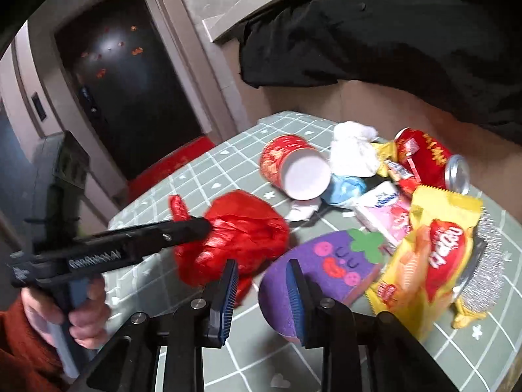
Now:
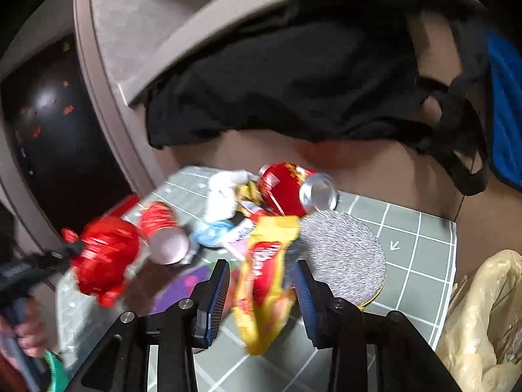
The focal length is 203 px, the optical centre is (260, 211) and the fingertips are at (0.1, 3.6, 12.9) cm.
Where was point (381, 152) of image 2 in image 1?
[512, 156]
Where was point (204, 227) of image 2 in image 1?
[333, 180]
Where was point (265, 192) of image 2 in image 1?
[404, 158]
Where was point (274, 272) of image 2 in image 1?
[458, 263]
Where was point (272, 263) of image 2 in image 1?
[459, 252]
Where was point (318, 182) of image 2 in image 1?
[460, 164]
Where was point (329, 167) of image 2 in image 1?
[460, 150]
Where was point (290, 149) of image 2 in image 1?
[423, 117]
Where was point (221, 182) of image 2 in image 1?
[349, 133]
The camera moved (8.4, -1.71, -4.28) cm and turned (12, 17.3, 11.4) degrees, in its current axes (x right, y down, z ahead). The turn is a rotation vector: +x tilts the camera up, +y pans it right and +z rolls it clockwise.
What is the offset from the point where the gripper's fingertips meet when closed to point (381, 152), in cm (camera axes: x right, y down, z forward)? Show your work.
In image 1: (512, 156)
Lens distortion: too large to triangulate
Depth by eye ~ 21.2 cm
Right of the camera ~ 15.0 cm
Down from the camera ~ -7.4 cm
From the fingertips = (right, down, depth) - fingertips = (15.0, -7.4, 21.2) - (0.1, 3.6, 12.9) = (14.9, -11.0, 8.3) cm
Between the fingers? no
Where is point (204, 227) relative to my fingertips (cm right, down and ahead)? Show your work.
In image 1: (333, 180)
Lens distortion: too large to triangulate
Depth by eye ~ 26.3 cm
Right of the camera ~ -7.6 cm
Down from the camera ~ 2.1 cm
From the fingertips = (right, down, depth) - fingertips = (-7.6, 2.1, 26.3) - (0.1, 3.6, 12.9) = (-7.7, -1.5, 13.4) cm
Between the fingers? no
